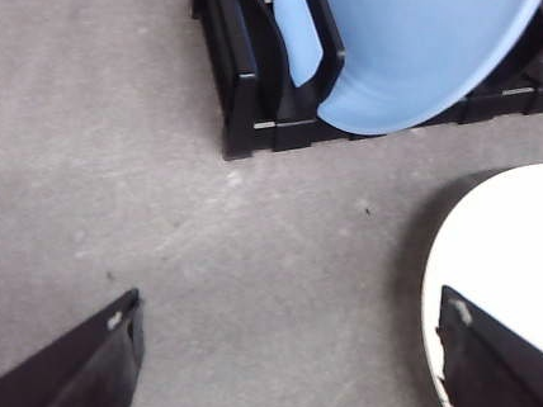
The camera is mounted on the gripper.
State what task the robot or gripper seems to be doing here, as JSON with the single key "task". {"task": "placing dishes in a rack"}
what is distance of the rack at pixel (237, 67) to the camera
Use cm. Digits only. 27.0
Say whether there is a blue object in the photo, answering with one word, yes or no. Yes
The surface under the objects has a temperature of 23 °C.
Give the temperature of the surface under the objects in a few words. 23 °C
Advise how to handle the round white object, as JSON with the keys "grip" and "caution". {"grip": "pinch it by the rim", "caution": "hold it firmly without squeezing too hard, and lift it slowly"}
